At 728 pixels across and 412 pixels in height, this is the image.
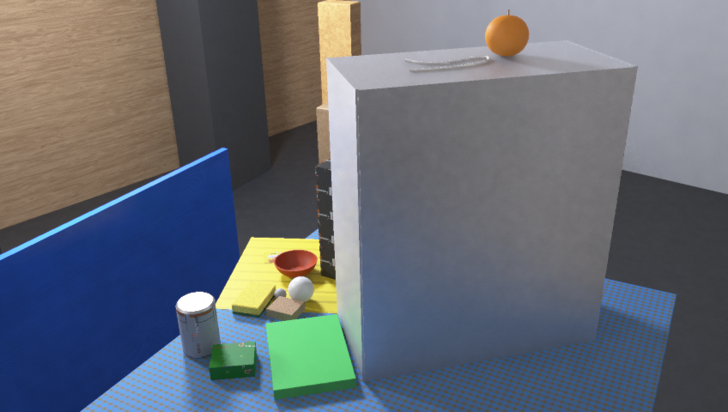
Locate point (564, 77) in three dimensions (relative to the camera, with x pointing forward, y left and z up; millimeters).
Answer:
(1069, -322, 206)

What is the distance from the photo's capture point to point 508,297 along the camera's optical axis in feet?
4.021

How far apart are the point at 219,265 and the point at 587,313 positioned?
45.15 inches

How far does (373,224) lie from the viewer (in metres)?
1.095

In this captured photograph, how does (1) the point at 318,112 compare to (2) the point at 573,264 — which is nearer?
(2) the point at 573,264

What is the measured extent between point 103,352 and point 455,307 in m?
0.965

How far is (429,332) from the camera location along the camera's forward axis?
1215 mm

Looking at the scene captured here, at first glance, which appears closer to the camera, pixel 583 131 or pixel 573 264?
pixel 583 131

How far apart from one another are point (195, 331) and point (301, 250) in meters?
0.411

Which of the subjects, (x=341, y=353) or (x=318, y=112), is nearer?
(x=341, y=353)

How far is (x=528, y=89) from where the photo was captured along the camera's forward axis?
106.2cm

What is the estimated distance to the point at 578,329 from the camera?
130.0 cm

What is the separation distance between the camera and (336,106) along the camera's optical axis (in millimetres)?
1153

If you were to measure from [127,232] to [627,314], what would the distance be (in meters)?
1.191

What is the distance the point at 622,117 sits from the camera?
3.694 feet

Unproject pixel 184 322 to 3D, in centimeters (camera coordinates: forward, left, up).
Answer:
(126.1, 34.0, -22.0)

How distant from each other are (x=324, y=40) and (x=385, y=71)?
1.852m

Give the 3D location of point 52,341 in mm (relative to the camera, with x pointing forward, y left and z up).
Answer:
(1533, 716, -311)

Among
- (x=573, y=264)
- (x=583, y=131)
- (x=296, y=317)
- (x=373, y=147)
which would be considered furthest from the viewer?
(x=296, y=317)

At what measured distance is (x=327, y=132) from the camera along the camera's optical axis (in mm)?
2634

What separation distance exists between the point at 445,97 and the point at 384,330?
43.0cm

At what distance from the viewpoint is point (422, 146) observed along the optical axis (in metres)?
1.058

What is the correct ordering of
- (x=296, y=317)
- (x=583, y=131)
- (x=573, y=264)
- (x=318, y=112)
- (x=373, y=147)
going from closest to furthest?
(x=373, y=147) < (x=583, y=131) < (x=573, y=264) < (x=296, y=317) < (x=318, y=112)
